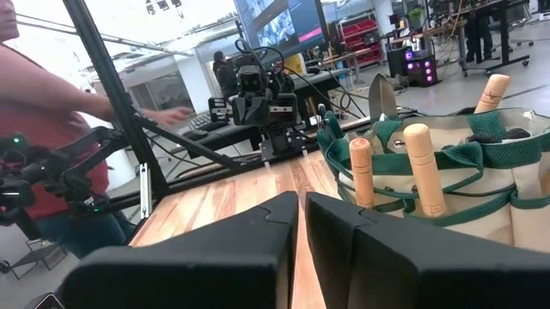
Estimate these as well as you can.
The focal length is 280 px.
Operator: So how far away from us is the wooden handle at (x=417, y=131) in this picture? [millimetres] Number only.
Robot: 196
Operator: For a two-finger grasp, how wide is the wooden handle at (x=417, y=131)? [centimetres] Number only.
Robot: 1.7
